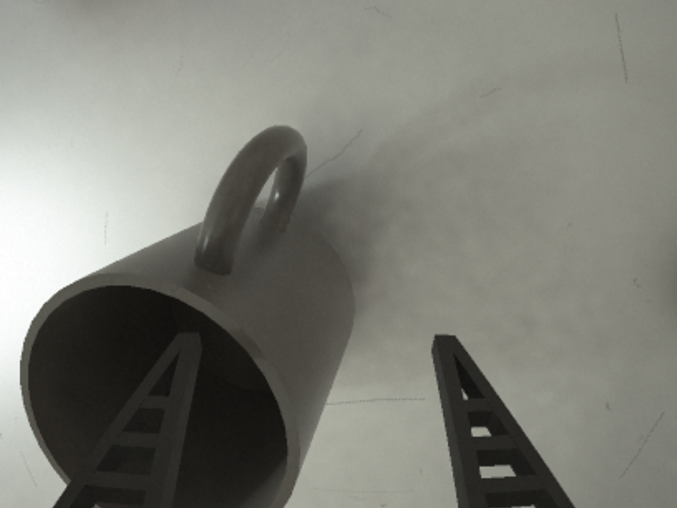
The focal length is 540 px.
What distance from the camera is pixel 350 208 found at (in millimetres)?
208

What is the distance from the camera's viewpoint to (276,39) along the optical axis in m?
0.197

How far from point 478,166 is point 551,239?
0.040 m

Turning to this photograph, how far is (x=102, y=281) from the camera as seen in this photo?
0.117 m

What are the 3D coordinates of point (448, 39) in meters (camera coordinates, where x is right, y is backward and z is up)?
(0.041, -0.188, 0.080)

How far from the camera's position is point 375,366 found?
22.1cm

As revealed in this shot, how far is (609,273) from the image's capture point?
7.75 inches

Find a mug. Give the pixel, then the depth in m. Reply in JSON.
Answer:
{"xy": [233, 400], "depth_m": 0.216}

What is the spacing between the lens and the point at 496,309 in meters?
0.207

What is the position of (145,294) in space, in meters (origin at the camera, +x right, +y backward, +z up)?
(-0.074, -0.197, -0.015)

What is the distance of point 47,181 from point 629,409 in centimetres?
28.3

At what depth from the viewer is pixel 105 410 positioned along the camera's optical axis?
0.537 feet

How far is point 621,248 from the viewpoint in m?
0.194

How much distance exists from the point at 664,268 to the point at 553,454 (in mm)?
95

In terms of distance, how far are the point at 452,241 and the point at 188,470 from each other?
5.02 inches
